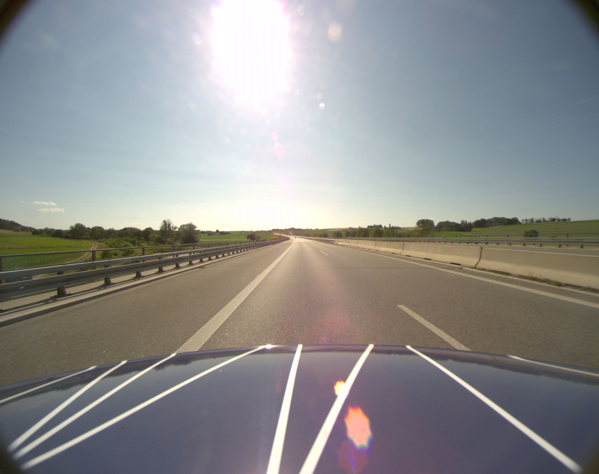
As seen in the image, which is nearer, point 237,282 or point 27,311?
point 27,311

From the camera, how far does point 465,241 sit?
87.8 feet

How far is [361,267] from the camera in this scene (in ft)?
34.5

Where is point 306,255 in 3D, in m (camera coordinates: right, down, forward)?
(0.46, 1.38, 18.13)

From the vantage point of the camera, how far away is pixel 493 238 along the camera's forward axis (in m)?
23.0

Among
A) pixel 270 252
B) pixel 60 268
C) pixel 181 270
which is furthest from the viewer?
pixel 270 252

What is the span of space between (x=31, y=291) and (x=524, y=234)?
32600 millimetres

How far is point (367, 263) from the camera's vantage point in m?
11.8

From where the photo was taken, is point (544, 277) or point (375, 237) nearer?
point (544, 277)

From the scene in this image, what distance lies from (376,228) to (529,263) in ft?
222

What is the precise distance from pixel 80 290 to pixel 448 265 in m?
14.2

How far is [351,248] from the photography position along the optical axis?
82.6ft

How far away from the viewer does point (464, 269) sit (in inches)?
337

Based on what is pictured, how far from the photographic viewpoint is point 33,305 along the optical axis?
5379mm

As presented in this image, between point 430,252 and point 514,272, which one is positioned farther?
point 430,252

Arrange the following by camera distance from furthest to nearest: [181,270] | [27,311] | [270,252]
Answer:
[270,252] → [181,270] → [27,311]

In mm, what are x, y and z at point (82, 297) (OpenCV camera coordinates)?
(-6357, 1683, 6124)

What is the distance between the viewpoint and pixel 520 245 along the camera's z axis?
21473 millimetres

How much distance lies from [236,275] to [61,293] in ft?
17.0

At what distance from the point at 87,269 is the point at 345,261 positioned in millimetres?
11727

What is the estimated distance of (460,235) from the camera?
2939 centimetres

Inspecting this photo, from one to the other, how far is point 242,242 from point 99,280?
2053 cm

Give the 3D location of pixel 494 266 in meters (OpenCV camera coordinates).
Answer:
(6.84, 0.95, 7.44)
